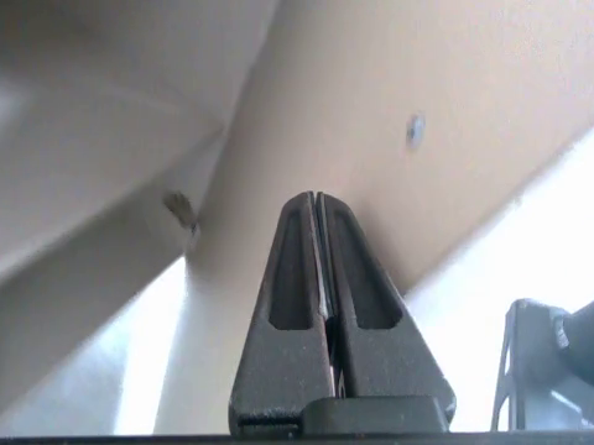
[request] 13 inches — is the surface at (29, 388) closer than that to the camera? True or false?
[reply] False.
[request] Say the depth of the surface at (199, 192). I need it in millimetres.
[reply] About 583 millimetres.
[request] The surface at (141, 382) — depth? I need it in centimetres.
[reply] About 64 centimetres.
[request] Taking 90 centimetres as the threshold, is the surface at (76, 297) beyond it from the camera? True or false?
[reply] False.
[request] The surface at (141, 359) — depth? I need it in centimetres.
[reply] About 66 centimetres.
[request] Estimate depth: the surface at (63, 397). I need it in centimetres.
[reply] About 57 centimetres.
